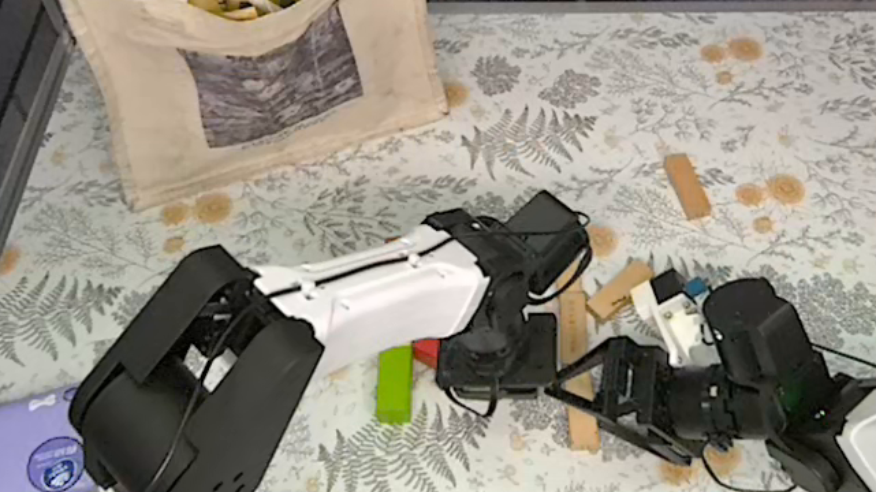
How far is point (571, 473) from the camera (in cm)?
87.6
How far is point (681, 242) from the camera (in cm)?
102.8
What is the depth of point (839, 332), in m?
0.962
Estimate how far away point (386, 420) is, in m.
0.907
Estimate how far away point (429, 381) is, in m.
0.933
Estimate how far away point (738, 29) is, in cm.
122.5
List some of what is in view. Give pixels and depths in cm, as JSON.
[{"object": "green wooden block", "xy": [395, 366], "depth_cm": 91.4}, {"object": "natural block with engraved numbers", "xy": [576, 317], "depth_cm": 96.1}, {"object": "rightmost natural wooden block", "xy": [686, 182], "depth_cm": 107.2}]
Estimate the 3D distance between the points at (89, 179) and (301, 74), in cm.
30.5
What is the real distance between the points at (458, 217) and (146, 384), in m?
0.261
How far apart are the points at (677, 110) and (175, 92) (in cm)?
55.2
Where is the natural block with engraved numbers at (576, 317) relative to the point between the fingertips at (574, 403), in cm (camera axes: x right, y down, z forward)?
0.9, -5.6, 9.1
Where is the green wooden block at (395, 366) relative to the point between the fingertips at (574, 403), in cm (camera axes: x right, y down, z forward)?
-16.2, -2.1, 4.4
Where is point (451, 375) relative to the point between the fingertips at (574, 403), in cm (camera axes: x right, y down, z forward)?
-10.6, -3.6, -3.7
